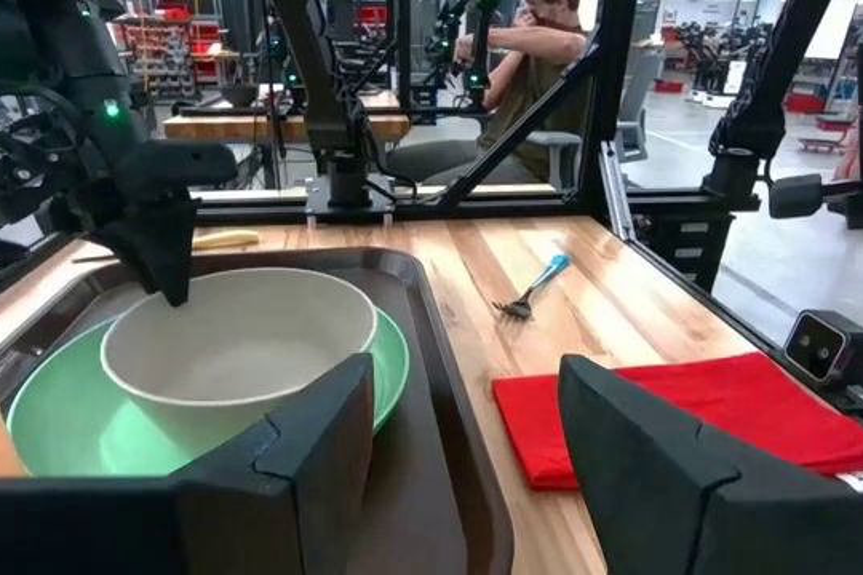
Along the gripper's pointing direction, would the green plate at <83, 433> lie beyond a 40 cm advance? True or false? False.
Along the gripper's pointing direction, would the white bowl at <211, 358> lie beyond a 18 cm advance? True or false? True.
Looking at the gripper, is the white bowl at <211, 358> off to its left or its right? Left.
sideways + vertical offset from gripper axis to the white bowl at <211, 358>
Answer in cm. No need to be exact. Left 18 cm, down 13 cm.
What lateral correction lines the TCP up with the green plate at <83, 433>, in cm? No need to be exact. Left 24 cm.
